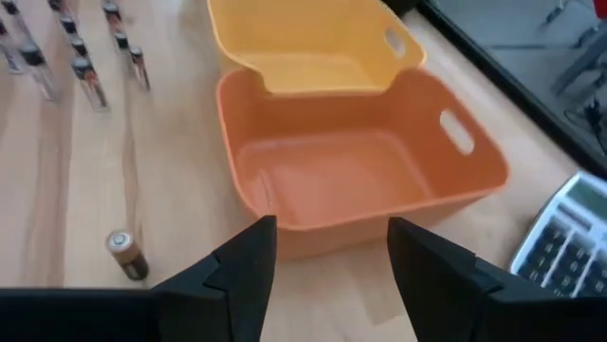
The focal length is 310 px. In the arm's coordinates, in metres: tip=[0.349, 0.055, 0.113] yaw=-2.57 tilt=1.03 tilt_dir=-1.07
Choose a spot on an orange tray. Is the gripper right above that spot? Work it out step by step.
Orange tray: pixel (346, 161)
Going straight down, the gripper lands at: (297, 314)
Offset right in the picture ≈ 0.044 m
Offset up in the picture ≈ 0.139 m
Picture right, in the arm's axes = (cos(yaw), sin(yaw)) = (cos(-2.57), sin(-2.57)) = (-0.841, -0.541)
Picture up, in the arm's axes = (-sin(yaw), cos(yaw)) = (0.541, -0.841)
Move = offset right × picture right + offset up × picture up = 0.044 × (-0.841, -0.541) + 0.139 × (0.541, -0.841) = (0.038, -0.141) m
New position = tip + move = (0.349, 0.055) + (0.038, -0.141) = (0.387, -0.086) m
Length of the move = √(0.038² + (-0.141)²) = 0.146 m
Lined up (within 0.02 m)? 0.146 ≥ 0.02, so no
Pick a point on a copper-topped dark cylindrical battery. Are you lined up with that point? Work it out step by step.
Copper-topped dark cylindrical battery: pixel (120, 243)
Going straight down, the gripper lands at: (297, 314)
Offset right in the picture ≈ -0.102 m
Offset up in the picture ≈ 0.019 m
Picture right, in the arm's axes = (cos(yaw), sin(yaw)) = (cos(-2.57), sin(-2.57)) = (-0.841, -0.541)
Picture up, in the arm's axes = (-sin(yaw), cos(yaw)) = (0.541, -0.841)
Move = offset right × picture right + offset up × picture up = -0.102 × (-0.841, -0.541) + 0.019 × (0.541, -0.841) = (0.096, 0.039) m
New position = tip + move = (0.349, 0.055) + (0.096, 0.039) = (0.445, 0.094) m
Length of the move = √(0.096² + 0.039²) = 0.104 m
Lined up (within 0.02 m)? 0.104 ≥ 0.02, so no
